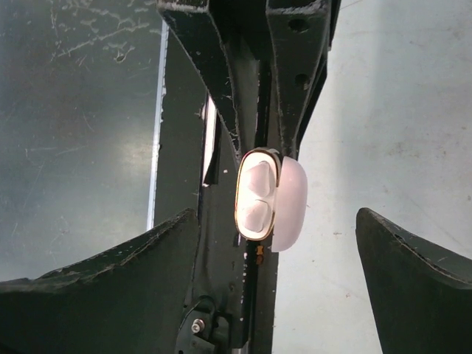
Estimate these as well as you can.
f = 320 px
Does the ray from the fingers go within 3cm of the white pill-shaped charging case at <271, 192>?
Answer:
yep
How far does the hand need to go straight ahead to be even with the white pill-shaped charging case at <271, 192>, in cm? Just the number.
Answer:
2.3
